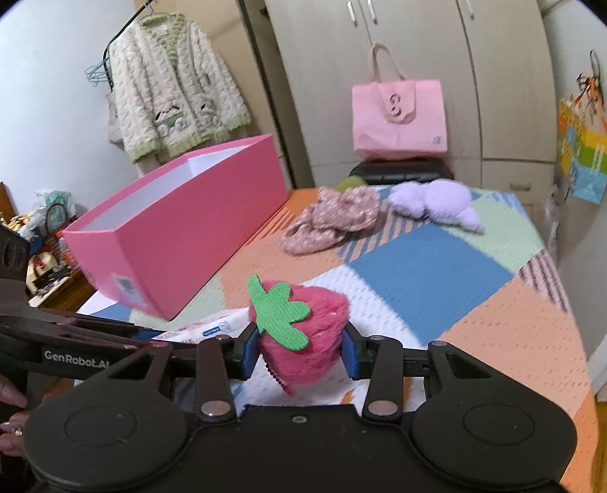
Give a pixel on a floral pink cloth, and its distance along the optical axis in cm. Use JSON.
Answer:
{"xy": [334, 219], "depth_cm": 28.5}

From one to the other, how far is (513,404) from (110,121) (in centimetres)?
177.2

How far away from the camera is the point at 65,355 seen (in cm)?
9.1

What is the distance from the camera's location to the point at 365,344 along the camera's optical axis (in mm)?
106

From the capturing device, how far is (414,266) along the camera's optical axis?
248mm

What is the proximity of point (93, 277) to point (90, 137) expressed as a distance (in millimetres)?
1375

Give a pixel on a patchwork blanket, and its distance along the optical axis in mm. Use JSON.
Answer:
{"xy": [436, 272], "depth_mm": 232}

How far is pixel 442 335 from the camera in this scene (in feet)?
0.586

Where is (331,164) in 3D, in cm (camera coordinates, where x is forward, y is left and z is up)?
(111.7, -13.8, 40.7)

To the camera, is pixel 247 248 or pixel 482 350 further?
pixel 247 248

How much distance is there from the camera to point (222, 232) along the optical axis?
32.6 centimetres

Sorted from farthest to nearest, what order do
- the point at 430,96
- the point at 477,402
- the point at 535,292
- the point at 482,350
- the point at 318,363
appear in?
the point at 430,96
the point at 535,292
the point at 482,350
the point at 318,363
the point at 477,402

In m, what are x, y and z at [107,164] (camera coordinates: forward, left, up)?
(1.252, 1.076, 0.555)

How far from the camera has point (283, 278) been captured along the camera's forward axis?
0.283 metres

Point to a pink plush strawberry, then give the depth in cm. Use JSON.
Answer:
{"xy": [303, 337], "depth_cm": 12.0}

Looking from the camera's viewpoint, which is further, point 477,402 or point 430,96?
point 430,96

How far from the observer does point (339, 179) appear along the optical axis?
1.145 metres

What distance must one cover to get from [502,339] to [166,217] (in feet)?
1.001

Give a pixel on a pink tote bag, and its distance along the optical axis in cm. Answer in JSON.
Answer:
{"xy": [398, 117], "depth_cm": 80.0}

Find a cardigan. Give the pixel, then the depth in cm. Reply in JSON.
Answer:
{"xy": [171, 98], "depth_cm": 86.9}

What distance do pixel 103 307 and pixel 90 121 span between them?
143.3 centimetres

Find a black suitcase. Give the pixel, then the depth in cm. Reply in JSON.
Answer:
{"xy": [402, 173], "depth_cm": 83.1}

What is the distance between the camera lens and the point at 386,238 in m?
0.295
